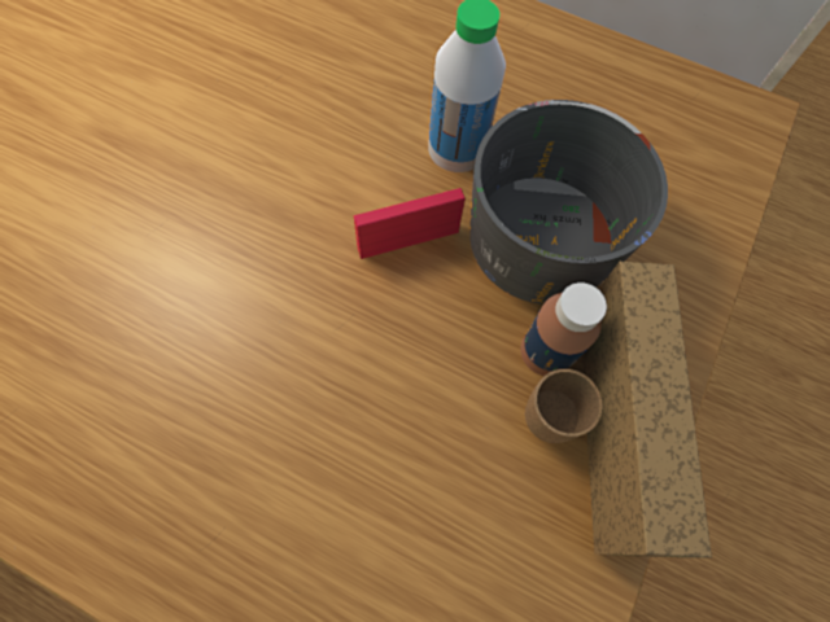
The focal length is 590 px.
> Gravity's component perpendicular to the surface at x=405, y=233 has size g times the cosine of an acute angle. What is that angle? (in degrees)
90
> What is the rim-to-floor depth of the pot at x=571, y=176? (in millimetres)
88
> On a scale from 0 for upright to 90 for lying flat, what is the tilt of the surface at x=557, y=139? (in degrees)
5
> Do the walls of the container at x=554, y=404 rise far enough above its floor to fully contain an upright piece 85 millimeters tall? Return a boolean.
false
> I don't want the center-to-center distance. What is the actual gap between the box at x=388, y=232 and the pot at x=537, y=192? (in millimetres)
5
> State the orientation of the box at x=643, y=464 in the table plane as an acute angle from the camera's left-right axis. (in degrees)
87
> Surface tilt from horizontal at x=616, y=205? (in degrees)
85
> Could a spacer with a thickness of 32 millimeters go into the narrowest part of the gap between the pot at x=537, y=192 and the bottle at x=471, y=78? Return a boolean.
false
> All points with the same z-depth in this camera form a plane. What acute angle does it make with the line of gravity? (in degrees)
68
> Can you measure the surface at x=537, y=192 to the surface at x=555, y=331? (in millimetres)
178
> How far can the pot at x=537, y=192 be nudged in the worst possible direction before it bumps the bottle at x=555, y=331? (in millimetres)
14
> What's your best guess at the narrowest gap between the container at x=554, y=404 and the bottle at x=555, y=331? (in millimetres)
7
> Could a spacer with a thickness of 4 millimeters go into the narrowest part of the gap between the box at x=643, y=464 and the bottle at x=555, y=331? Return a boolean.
true
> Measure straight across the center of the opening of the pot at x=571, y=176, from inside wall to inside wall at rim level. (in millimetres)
134
